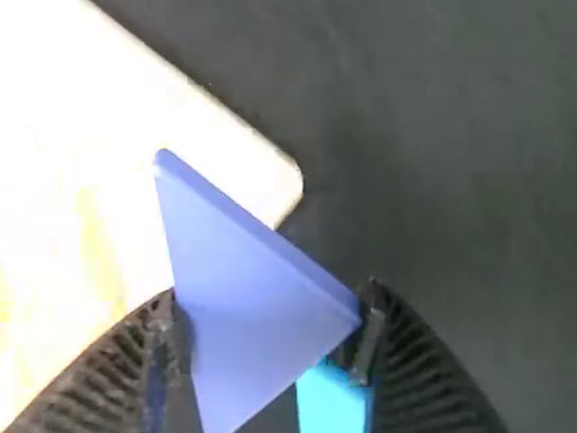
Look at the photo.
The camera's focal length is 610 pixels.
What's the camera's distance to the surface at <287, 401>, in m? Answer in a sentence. The distance between the lens and the surface at <287, 401> is 0.190 m.
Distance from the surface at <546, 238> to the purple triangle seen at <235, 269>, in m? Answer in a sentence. The 3D distance between the purple triangle seen at <235, 269> and the surface at <546, 238> comes to 0.094 m.
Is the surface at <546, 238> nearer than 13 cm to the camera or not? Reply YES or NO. NO
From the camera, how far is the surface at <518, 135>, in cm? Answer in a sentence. Measured from the camera, the surface at <518, 135> is 15.4 cm away.
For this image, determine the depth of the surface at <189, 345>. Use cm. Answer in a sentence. The distance between the lens and the surface at <189, 345> is 12.4 cm.
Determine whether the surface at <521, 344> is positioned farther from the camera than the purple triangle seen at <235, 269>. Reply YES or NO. YES
